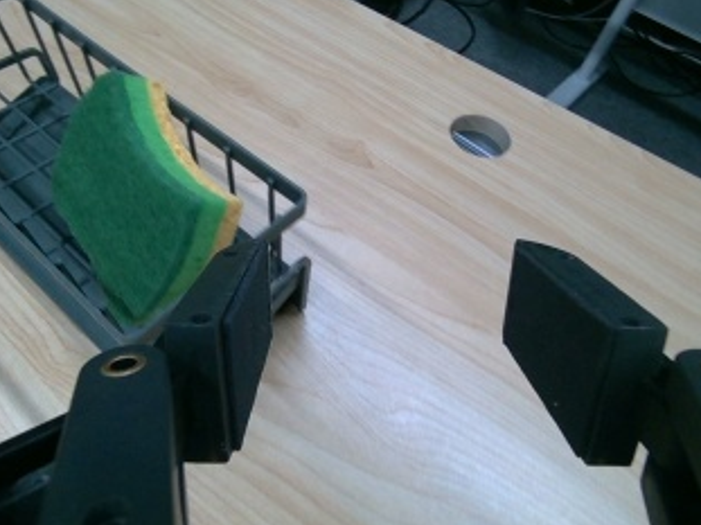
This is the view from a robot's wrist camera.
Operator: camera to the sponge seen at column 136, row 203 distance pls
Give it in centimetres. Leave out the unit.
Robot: 19.6
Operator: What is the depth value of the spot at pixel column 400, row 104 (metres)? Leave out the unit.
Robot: 0.403
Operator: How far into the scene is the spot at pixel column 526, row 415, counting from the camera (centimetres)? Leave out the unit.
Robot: 27.2
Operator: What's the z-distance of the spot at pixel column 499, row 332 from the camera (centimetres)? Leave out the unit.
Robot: 29.8
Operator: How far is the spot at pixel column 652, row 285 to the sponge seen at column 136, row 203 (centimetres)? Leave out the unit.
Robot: 32.4
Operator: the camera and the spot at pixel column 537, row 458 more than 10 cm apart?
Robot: yes
